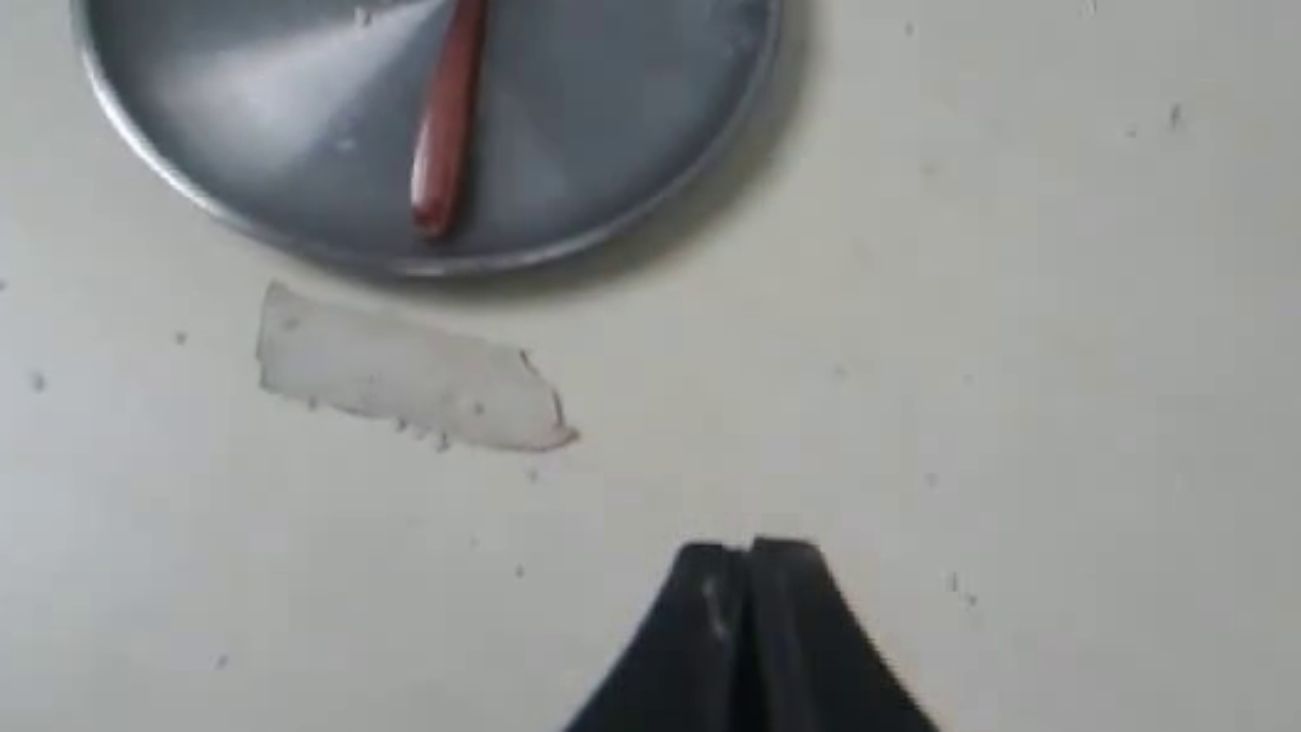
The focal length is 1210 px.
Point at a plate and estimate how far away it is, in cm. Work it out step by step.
Position in the image: (259, 48)
Edge pixels: (75, 19), (779, 19)
Size in the image = 779 - 75 = 704 px
Physical size ~ 19.7 cm
Distance = focal length * physical size / size in the image = 1210 * 19.7 / 704 = 33.9 cm
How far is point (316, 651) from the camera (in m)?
0.30
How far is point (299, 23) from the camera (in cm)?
35.9
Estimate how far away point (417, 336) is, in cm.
32.9
